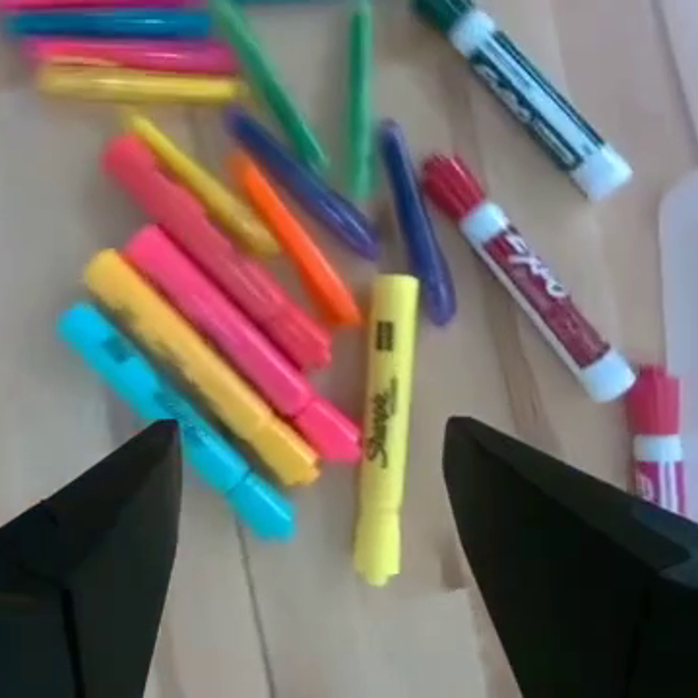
To get to the yellow highlighter at (227, 210), what vertical direction in the photo does the pink marker at (173, 57) need to move in?
=> down
which direction does the pink marker at (173, 57) have to move sideways to be centered in the pic?
=> right
Which horizontal direction in the frame should the gripper slide to get away from the pink highlighter at (150, 251)?
=> right
Right or left — which way should the gripper go to line up with the green marker at (245, 39)?
=> left
Would the yellow highlighter at (227, 210) need to move right or left in this photo to end up aligned with the gripper?
=> right
Which direction in the image should the yellow marker at (117, 284) move to be in line with the gripper? Say right or left.
=> right
Which way does the green marker at (245, 39) have to go in the picture to reach the yellow highlighter at (227, 210)? Up or down?
=> down
